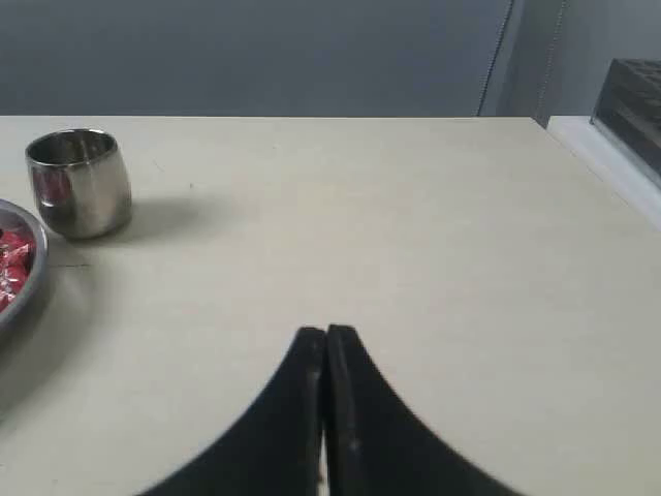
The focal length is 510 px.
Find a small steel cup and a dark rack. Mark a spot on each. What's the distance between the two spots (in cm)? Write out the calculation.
Small steel cup: at (80, 183), depth ≈ 39.9 cm
Dark rack: at (636, 97), depth ≈ 58.6 cm
Offset in the image plane ≈ 55.6 cm
Depth offset = 58.6 - 39.9 = 18.7 cm
Distance = sqrt(offset in the image plane^2 + depth offset^2) = sqrt(55.6^2 + 18.7^2) = 58.7 cm
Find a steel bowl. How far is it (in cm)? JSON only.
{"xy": [31, 280], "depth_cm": 33.1}
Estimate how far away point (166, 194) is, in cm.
49.0
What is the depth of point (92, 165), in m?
0.396
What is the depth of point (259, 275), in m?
0.403
